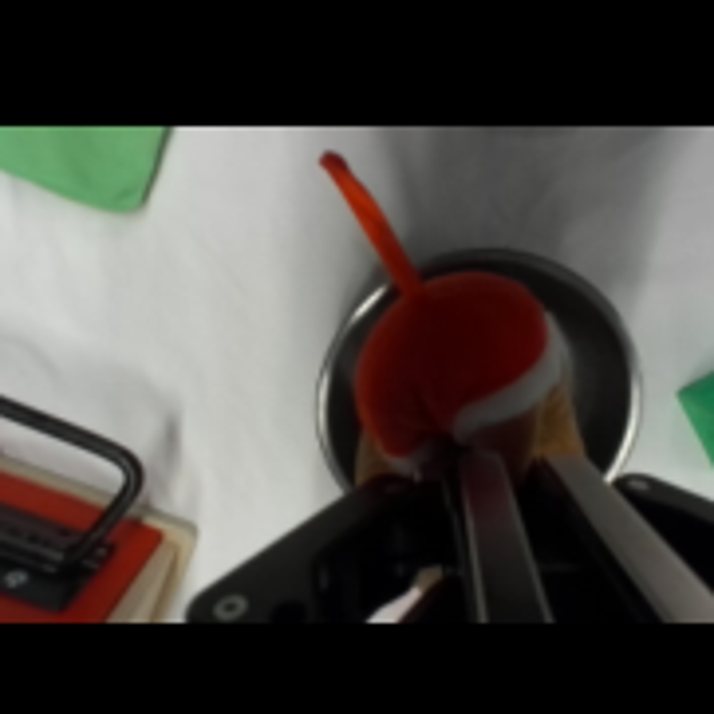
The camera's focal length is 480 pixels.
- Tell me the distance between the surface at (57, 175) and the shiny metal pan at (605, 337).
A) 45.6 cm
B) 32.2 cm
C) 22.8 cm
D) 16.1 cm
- C) 22.8 cm
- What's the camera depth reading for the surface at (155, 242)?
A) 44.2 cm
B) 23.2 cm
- B) 23.2 cm
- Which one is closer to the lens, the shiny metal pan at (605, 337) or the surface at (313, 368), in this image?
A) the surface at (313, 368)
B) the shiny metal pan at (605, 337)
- B) the shiny metal pan at (605, 337)
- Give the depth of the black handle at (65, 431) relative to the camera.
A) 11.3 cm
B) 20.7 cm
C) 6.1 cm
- B) 20.7 cm
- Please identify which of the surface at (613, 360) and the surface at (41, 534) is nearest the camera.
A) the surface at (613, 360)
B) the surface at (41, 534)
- A) the surface at (613, 360)
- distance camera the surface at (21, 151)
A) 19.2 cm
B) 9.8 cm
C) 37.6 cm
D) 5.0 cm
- A) 19.2 cm
